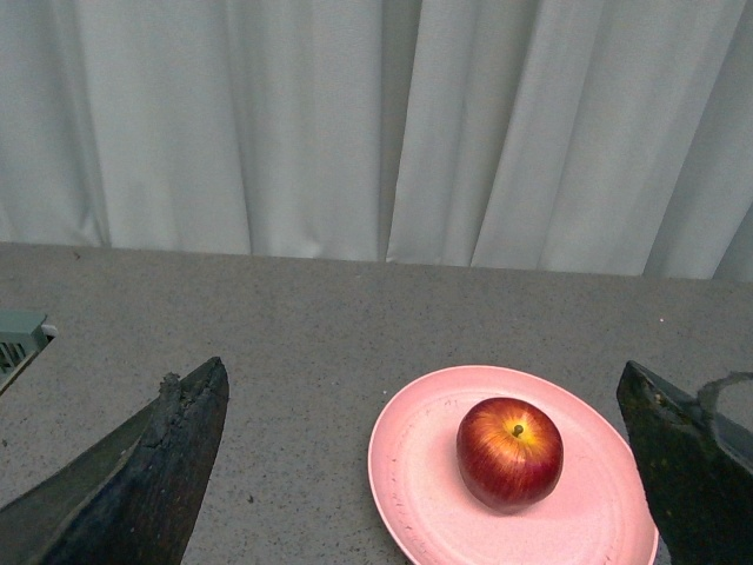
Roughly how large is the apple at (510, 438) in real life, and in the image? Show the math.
Real size ≈ 8.3 cm
Edges: (510, 398), (510, 512)
Size in the image = 512 - 398 = 114 px
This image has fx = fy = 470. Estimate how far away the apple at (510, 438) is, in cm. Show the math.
Depth = focal length × real size / size in the image = 470 × 8.3 / 114 = 34.2 cm
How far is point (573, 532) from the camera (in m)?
0.36
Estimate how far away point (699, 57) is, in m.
0.55
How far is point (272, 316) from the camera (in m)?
0.57
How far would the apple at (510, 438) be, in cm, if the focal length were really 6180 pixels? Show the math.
Depth = focal length × real size / size in the image = 6180 × 8.3 / 114 = 449.9 cm
